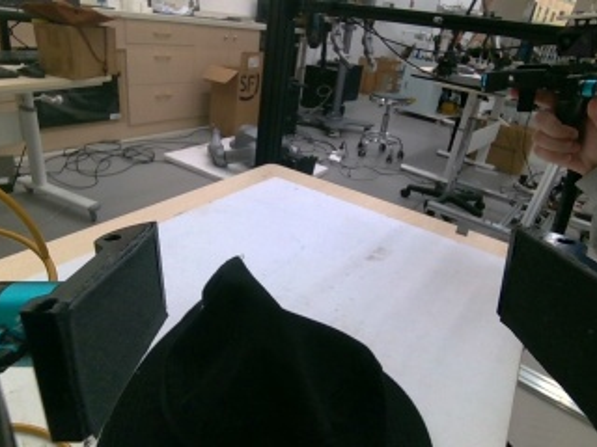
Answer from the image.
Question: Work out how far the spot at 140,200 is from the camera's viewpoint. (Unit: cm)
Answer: 209.6 cm

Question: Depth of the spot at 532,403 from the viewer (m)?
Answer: 1.245 m

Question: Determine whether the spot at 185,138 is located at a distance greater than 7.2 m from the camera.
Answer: no

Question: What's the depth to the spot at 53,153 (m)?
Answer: 2.515 m

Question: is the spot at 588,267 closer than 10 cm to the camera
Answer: yes

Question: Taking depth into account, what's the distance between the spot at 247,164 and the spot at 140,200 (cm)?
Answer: 71.9 cm

